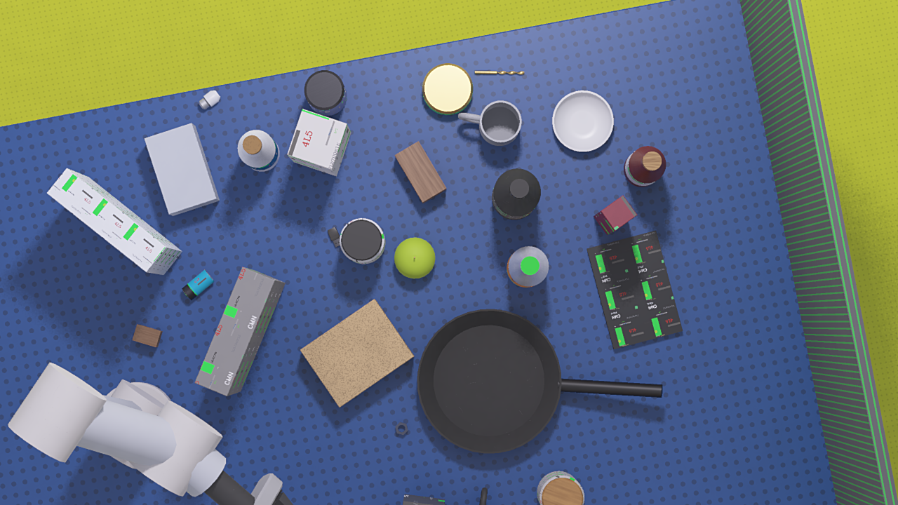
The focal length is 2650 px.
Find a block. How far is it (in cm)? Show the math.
Location: (420, 172)
Edges: (406, 148), (434, 195)
Apparent size = √((434 − 406)² + (195 − 148)²) = 55 px
Actual size ≈ 9.2 cm
Distance from the camera = focal length × actual size ÷ apparent size = 2650 × 9.2 ÷ 55 = 443.3 cm
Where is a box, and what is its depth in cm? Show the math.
Location: (240, 332)
Edges: (216, 391), (264, 274)
Apparent size = √((264 − 216)² + (391 − 274)²) = 126 px
Actual size ≈ 19.8 cm
Distance from the camera = focal length × actual size ÷ apparent size = 2650 × 19.8 ÷ 126 = 416.4 cm
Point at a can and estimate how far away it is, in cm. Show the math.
Location: (325, 92)
Edges: (315, 72), (335, 113)
Apparent size = √((335 − 315)² + (113 − 72)²) = 46 px
Actual size ≈ 7.4 cm
Distance from the camera = focal length × actual size ÷ apparent size = 2650 × 7.4 ÷ 46 = 426.3 cm
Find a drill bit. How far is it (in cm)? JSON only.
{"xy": [497, 72], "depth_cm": 443.7}
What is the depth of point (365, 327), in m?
4.370
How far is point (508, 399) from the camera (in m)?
4.425
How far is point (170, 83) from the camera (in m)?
5.121
